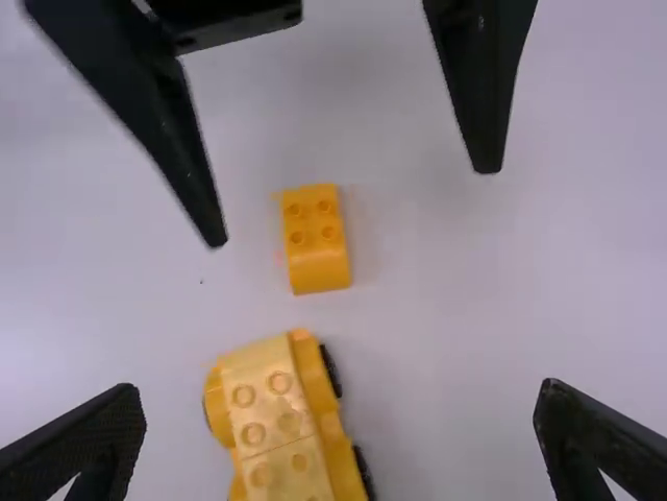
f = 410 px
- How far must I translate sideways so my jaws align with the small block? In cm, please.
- 1.0 cm left.
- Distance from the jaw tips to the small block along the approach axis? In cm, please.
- 12.4 cm.
